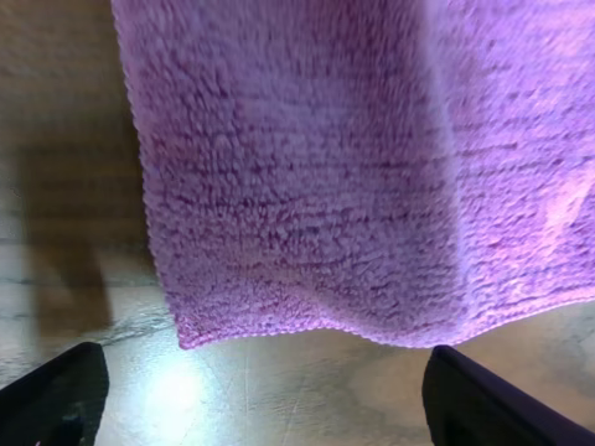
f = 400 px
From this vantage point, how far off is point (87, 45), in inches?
The depth is 3.4 inches.
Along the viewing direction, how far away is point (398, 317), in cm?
Its depth is about 11.9 centimetres.
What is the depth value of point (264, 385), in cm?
Maybe 12.1 centimetres.
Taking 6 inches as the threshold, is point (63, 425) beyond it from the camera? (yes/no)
No
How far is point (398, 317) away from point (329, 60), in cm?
That's roughly 7.3 centimetres.
